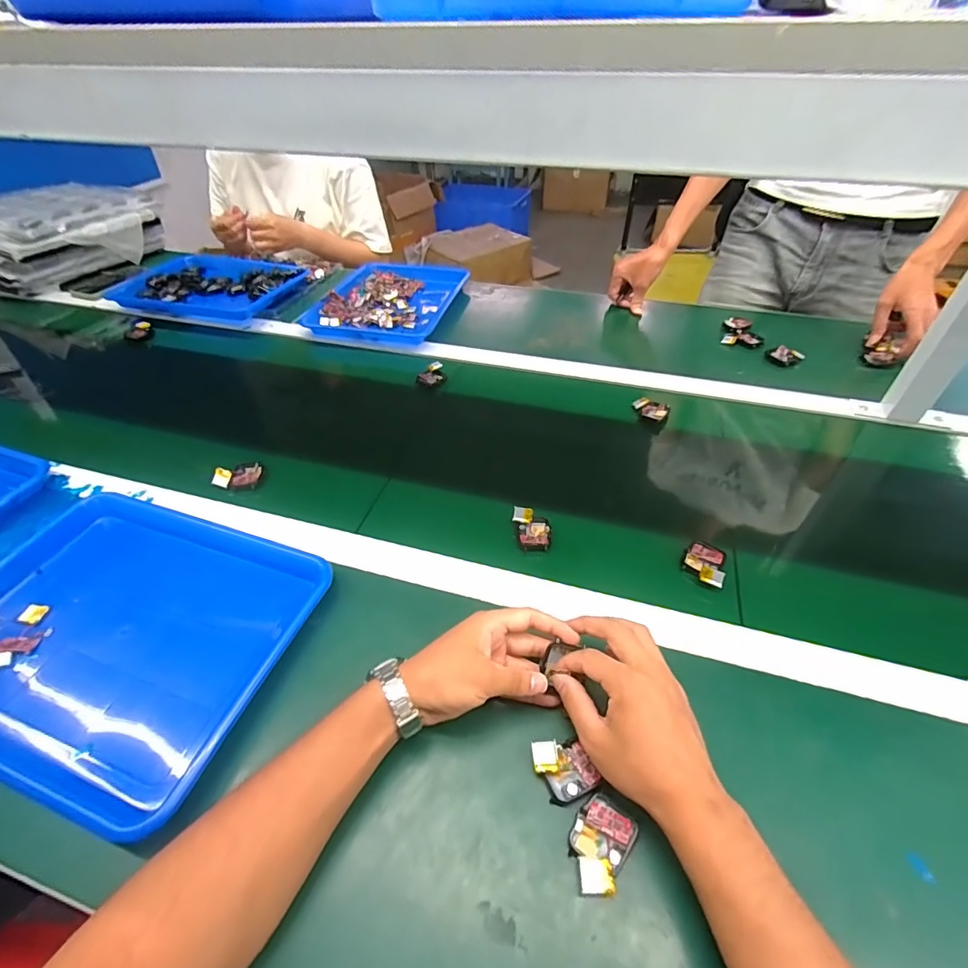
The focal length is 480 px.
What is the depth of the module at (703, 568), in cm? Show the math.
Edges: (704, 543), (704, 584)
Real size ≈ 4.3 cm
Size in pixels = 584 − 543 = 41 px
Depth = focal length × real size / size in pixels = 480 × 4.3 / 41 = 50.3 cm
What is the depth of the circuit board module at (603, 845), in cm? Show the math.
Edges: (615, 807), (580, 893)
Real size ≈ 6.5 cm
Size in pixels = √((615 − 580)² + (893 − 807)²) = 93 px
Depth = focal length × real size / size in pixels = 480 × 6.5 / 93 = 33.5 cm
